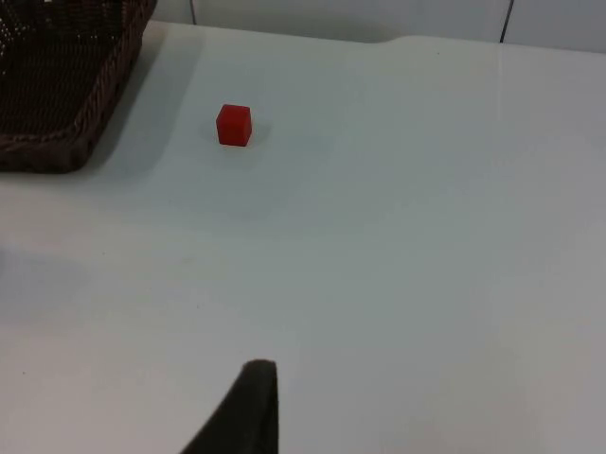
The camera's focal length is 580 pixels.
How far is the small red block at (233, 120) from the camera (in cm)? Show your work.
Physical size ≈ 4.0 cm
Opposite edges: (233, 105), (233, 145)
Apparent size = 145 - 105 = 40 px
Depth = focal length × physical size / apparent size = 580 × 4.0 / 40 = 58.0 cm
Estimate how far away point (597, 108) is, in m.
0.63
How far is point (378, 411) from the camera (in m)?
0.41
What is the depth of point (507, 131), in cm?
60.9
